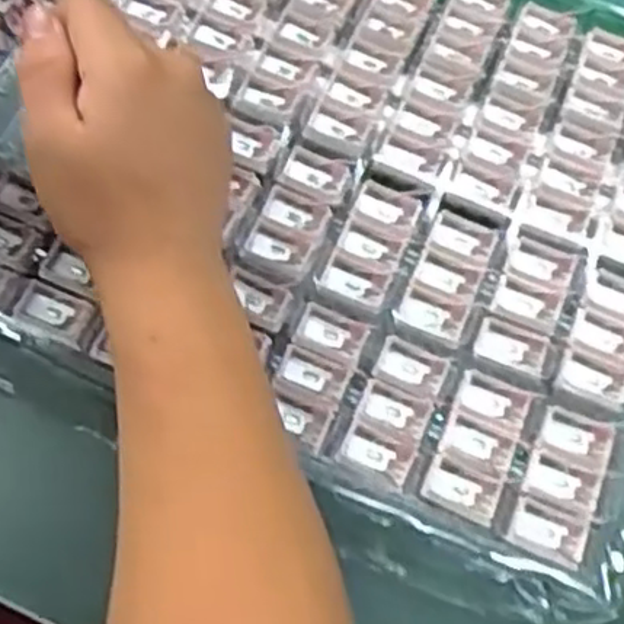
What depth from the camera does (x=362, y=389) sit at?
1.451 feet

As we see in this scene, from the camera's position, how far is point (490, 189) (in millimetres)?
488

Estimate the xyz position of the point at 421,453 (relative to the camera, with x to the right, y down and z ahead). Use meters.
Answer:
(0.051, 0.066, 0.437)

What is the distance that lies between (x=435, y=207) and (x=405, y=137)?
46 millimetres

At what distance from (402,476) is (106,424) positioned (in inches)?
5.50

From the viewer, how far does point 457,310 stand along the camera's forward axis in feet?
1.517

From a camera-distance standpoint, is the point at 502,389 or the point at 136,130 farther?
the point at 502,389

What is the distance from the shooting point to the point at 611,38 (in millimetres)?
536

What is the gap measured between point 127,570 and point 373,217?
8.49 inches

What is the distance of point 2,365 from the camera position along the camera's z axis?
0.429 metres

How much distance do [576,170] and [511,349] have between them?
113 mm

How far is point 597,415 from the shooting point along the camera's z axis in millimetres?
446

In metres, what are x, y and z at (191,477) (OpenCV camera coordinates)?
(-0.046, 0.063, 0.353)

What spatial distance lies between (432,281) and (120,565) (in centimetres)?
20.7

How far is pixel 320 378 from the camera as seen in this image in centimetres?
44.3

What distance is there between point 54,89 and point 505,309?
9.62 inches

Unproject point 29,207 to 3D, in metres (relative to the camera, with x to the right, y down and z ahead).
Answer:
(-0.141, -0.053, 0.455)

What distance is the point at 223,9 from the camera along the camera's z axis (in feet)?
1.677

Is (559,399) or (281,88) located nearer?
(559,399)

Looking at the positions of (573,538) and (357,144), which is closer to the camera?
(573,538)

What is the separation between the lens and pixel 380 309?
1.501 feet

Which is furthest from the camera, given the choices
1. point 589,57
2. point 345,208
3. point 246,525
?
point 589,57

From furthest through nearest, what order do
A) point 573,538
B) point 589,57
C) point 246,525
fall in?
point 589,57, point 573,538, point 246,525
